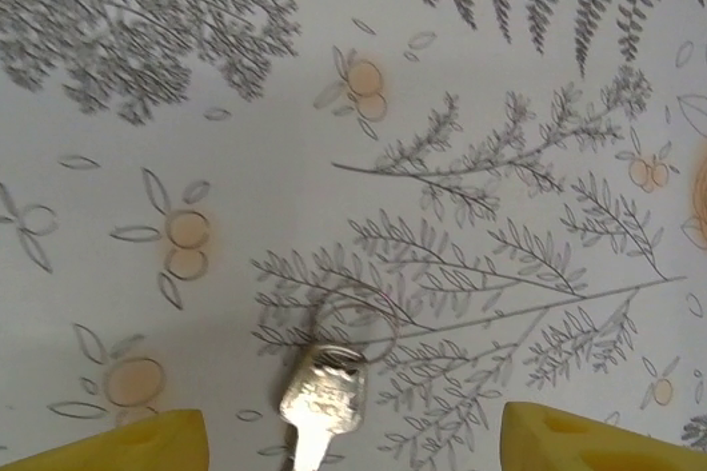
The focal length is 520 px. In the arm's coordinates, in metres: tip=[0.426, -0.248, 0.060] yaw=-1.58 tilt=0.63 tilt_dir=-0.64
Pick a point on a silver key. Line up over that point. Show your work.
Silver key: pixel (316, 435)
Spot straight below the gripper: (289, 386)
Gap right in the picture ≈ 0.006 m
Gap up in the picture ≈ -0.013 m
Picture right, in the arm's axes = (cos(yaw), sin(yaw)) = (cos(-1.58), sin(-1.58)) = (-0.009, -1.000)
Picture up, in the arm's axes = (-sin(yaw), cos(yaw)) = (1.000, -0.009)
Move = gap right × picture right + gap up × picture up = 0.006 × (-0.009, -1.000) + (-0.013) × (1.000, -0.009) = (-0.013, -0.006) m
New position = tip + move = (0.426, -0.248) + (-0.013, -0.006) = (0.413, -0.254) m
Length of the move = √((-0.013)² + (-0.006)²) = 0.014 m
Already lined up (within 0.02 m)? 0.014 < 0.02, so yes
